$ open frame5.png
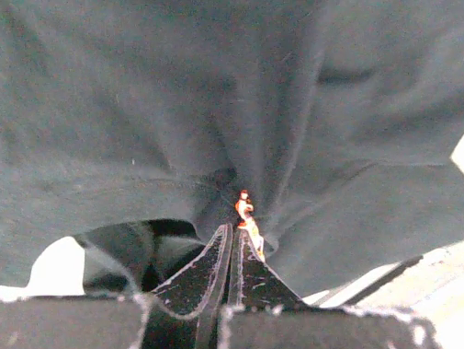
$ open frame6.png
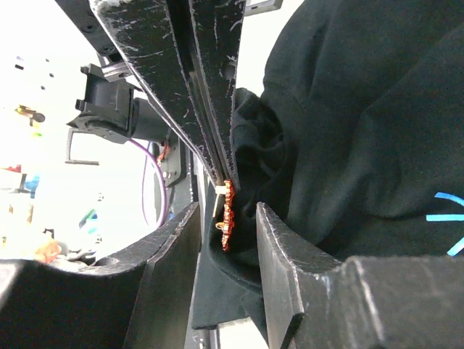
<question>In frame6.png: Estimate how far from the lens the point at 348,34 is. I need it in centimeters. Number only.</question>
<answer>18.7</answer>
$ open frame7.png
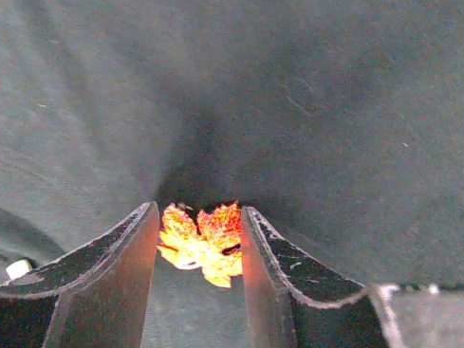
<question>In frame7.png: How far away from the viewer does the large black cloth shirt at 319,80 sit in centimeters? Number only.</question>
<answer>13.9</answer>
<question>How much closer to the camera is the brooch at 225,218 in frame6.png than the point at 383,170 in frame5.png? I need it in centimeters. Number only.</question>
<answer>8.0</answer>
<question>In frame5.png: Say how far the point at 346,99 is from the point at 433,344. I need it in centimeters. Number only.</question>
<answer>17.9</answer>
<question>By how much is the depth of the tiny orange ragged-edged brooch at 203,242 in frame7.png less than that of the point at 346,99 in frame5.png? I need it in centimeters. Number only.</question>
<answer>3.7</answer>
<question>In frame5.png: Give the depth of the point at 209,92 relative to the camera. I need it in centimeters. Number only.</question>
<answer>18.0</answer>
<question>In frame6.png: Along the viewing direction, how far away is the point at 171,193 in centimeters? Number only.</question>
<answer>43.7</answer>
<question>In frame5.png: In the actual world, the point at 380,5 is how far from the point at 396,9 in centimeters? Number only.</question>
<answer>0.9</answer>
